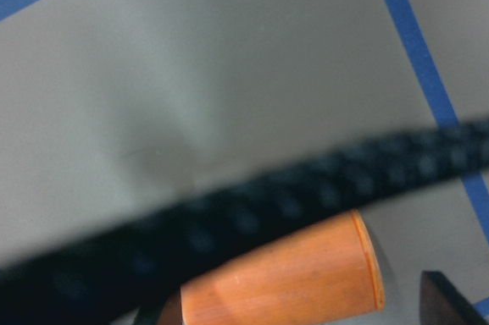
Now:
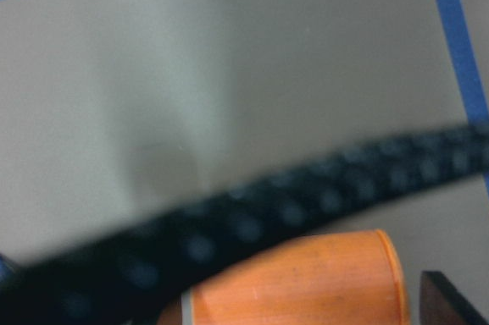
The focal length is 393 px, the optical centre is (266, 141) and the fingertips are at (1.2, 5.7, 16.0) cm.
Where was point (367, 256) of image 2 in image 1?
[337, 231]
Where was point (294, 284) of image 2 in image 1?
[272, 265]
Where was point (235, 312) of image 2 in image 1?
[219, 297]
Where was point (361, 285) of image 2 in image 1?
[334, 259]
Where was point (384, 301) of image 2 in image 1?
[356, 271]
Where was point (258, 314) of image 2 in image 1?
[241, 296]
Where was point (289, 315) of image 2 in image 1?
[270, 294]
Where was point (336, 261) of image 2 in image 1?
[309, 240]
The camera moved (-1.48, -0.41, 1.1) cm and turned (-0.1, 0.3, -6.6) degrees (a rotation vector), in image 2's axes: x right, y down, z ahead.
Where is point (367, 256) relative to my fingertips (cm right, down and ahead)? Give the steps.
Same point in image 1: (337, 231)
Lens distortion: small
Corrected for the turn = (337, 231) rotated by (0.1, -0.3, 6.6) degrees = (324, 238)
Shift in x = 324 - 367 = -43 px
Pixels from centre = 324 - 266 = 58 px
Depth = (focal length · move right - pixels from centre · move ahead) / shift = (393 · (-1.48) - 58 · 1.1) / (-43) = (-581.64 - 63.8) / (-43) = -645.44 / (-43) = 15.0 cm
Right of the camera = (x - centre x) · depth / focal length = (367 - 266) · 15.0 / 393 = 3.9 cm
Down from the camera = (y - centre y) · depth / focal length = (256 - 141) · 15.0 / 393 = 4.4 cm
Offset = (right, down, depth) - fingertips = (3.9, 4.4, 15.0) - (1.2, 5.7, 16.0) = (2.7, -1.3, -1.0) cm
Between the fingers? maybe
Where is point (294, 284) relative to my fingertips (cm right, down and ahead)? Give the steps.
Same point in image 1: (272, 265)
Lens distortion: small
Corrected for the turn = (272, 265) rotated by (0.1, -0.3, 6.6) degrees = (256, 264)
Shift in x = 256 - 294 = -38 px
Pixels from centre = 256 - 266 = -10 px
Depth = (focal length · move right - pixels from centre · move ahead) / shift = (393 · (-1.48) - (-10) · 1.1) / (-38) = (-581.64 - (-11)) / (-38) = -570.64 / (-38) = 15.0 cm
Right of the camera = (x - centre x) · depth / focal length = (294 - 266) · 15.0 / 393 = 1.1 cm
Down from the camera = (y - centre y) · depth / focal length = (284 - 141) · 15.0 / 393 = 5.5 cm
Offset = (right, down, depth) - fingertips = (1.1, 5.5, 15.0) - (1.2, 5.7, 16.0) = (-0.1, -0.2, -1.0) cm
Between the fingers? yes
